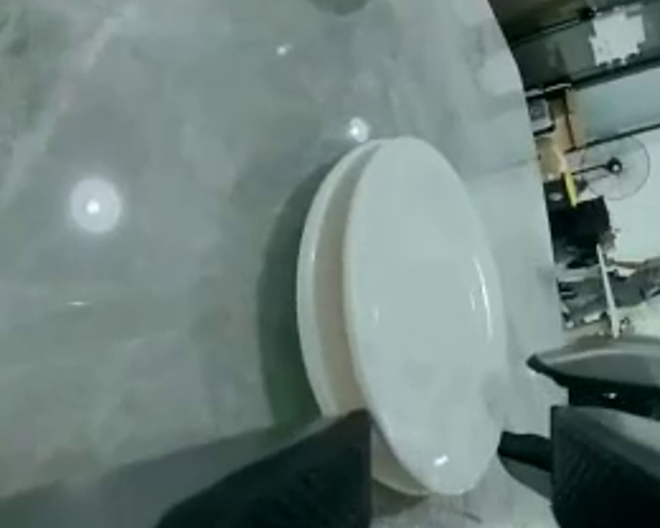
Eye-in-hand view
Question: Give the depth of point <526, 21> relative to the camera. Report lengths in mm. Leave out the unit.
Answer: 2617

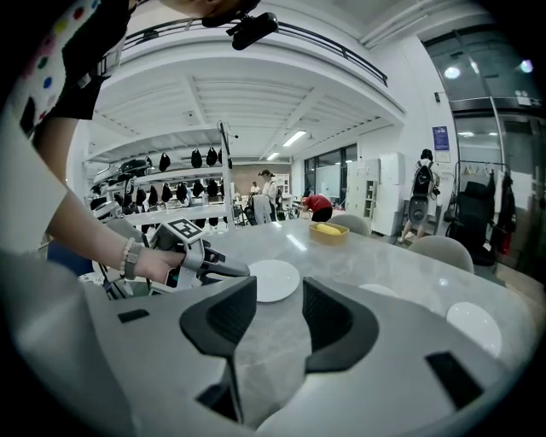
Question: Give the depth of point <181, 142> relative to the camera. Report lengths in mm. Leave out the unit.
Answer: 1206

